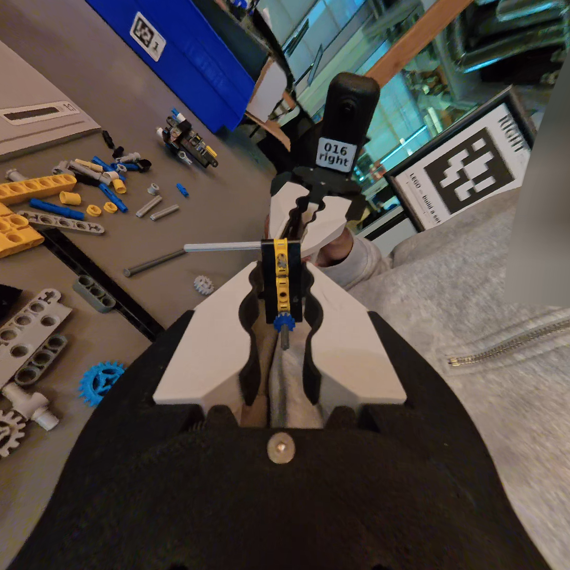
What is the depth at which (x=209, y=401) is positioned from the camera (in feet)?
0.207

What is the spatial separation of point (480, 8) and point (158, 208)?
4.300 metres

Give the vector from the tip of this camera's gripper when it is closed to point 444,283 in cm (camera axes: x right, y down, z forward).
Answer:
(16.5, 1.2, 9.4)

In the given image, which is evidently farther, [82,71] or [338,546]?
[82,71]

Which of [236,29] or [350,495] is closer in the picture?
[350,495]

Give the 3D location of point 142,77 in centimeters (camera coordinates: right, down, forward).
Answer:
(-19.3, -28.1, 32.4)

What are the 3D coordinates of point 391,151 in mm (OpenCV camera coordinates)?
(2140, -2678, 4809)

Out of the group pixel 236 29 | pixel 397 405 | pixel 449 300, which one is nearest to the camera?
pixel 397 405

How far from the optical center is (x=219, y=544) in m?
0.038

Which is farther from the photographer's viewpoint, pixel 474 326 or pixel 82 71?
pixel 82 71

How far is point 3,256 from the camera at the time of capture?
118 mm

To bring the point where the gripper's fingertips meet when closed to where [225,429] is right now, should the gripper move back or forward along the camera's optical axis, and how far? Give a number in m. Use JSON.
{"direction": "back", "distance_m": 0.098}

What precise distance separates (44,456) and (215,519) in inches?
4.12

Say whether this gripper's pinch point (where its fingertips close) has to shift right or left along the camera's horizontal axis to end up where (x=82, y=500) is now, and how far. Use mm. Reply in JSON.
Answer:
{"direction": "left", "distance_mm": 39}

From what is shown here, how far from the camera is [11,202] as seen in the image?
0.130 m

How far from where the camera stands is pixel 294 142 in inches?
89.79

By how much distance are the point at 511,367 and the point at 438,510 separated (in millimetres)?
191

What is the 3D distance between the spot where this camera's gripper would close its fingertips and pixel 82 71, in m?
0.292

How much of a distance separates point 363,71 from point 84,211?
5.900 m

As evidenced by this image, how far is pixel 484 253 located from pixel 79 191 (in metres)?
0.353

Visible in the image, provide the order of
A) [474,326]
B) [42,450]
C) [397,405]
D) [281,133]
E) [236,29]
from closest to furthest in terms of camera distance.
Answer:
[397,405] → [42,450] → [474,326] → [236,29] → [281,133]

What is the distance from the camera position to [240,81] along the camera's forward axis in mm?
354

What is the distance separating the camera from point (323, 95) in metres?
4.415

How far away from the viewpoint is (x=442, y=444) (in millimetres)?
54

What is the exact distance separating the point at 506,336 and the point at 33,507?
0.285 metres

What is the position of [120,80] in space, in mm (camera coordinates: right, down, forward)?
(-192, -239, 278)

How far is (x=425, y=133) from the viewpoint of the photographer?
4.545 metres
